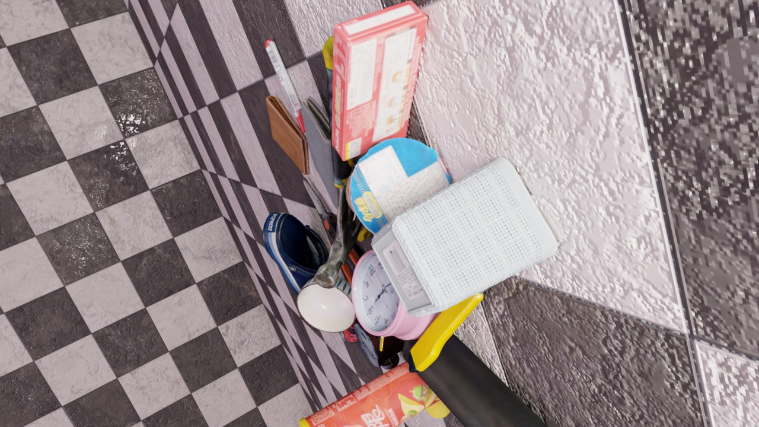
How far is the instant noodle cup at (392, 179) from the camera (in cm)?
56.2
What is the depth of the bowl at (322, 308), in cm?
103.7
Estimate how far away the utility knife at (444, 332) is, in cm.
59.0
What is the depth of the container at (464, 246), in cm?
44.5
